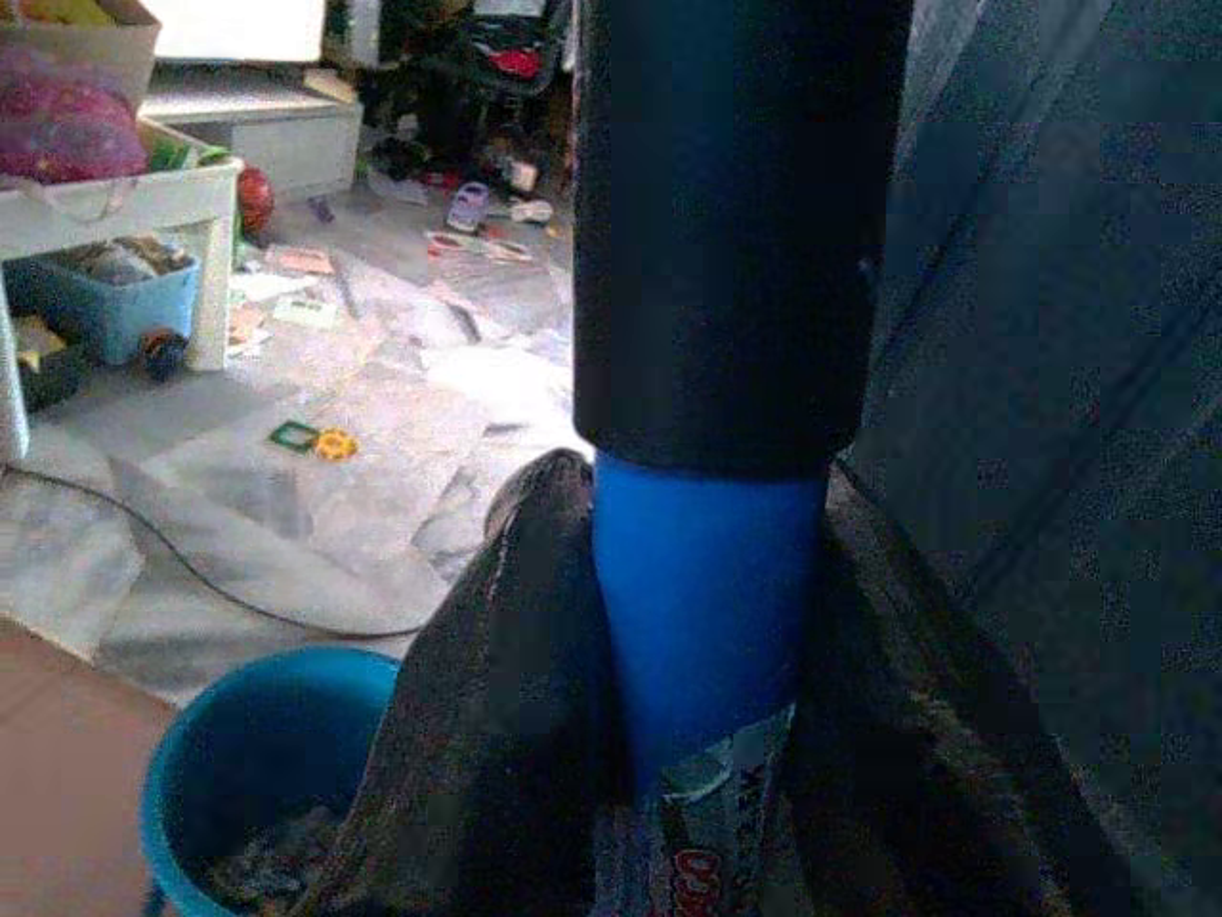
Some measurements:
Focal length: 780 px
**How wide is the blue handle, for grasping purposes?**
0.7 inches.

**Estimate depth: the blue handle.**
2.5 inches.

